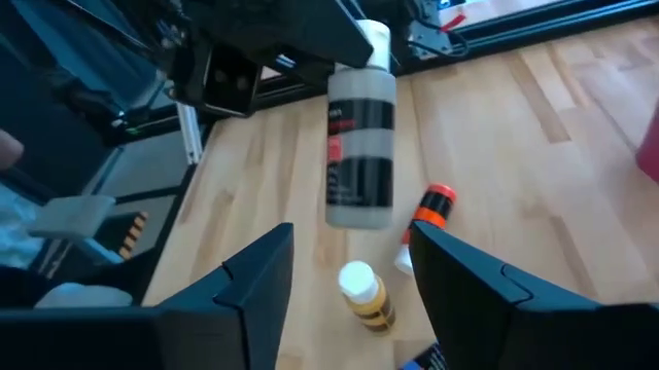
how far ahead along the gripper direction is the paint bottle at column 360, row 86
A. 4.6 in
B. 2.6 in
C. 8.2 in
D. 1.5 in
B. 2.6 in
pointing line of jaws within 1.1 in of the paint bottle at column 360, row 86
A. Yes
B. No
B. No
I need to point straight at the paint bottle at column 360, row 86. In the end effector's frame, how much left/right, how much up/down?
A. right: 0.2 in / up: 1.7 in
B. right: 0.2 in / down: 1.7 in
A. right: 0.2 in / up: 1.7 in
